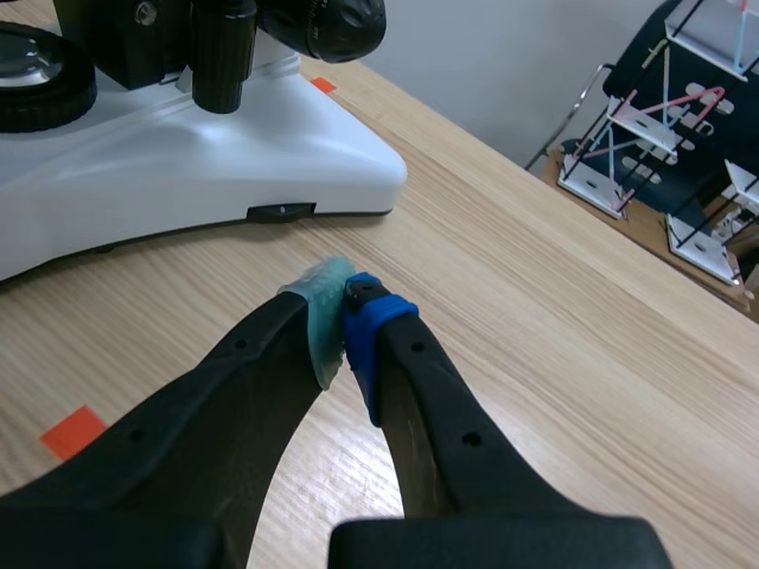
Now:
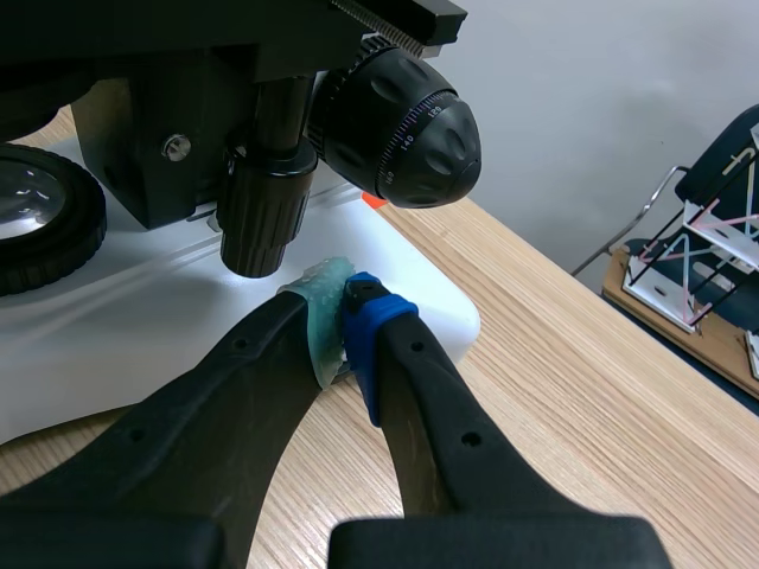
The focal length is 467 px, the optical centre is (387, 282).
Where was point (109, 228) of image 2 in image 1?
[99, 87]
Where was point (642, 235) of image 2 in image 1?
[575, 135]
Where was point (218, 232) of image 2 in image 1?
[187, 92]
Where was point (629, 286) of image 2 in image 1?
[563, 180]
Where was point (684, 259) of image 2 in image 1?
[610, 150]
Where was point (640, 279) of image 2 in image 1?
[573, 173]
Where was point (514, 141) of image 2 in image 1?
[450, 50]
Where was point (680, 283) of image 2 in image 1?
[607, 175]
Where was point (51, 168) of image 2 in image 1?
[42, 39]
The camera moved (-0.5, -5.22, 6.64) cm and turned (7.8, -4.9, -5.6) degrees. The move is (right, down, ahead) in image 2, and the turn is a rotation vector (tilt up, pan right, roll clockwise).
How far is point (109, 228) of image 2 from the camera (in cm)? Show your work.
Same point in image 1: (99, 87)
Lens distortion: small
With the camera's turn undone = (99, 87) rotated by (-7.8, 4.9, 5.6) degrees = (179, 142)
Shift in y = 142 - 228 = -86 px
Pixels from centre = 142 - 282 = -140 px
Depth = (focal length * move down - pixels from centre * move ahead) / shift = (467 * (-5.22) - (-140) * 6.64) / (-86) = (-2437.74 - (-929.6)) / (-86) = -1508.14 / (-86) = 17.5 cm
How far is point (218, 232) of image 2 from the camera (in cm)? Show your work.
Same point in image 1: (187, 92)
Lens distortion: small
With the camera's turn undone = (187, 92) rotated by (-7.8, 4.9, 5.6) degrees = (255, 152)
Shift in y = 152 - 232 = -80 px
Pixels from centre = 152 - 282 = -130 px
Depth = (focal length * move down - pixels from centre * move ahead) / shift = (467 * (-5.22) - (-130) * 6.64) / (-80) = (-2437.74 - (-863.2)) / (-80) = -1574.54 / (-80) = 19.7 cm
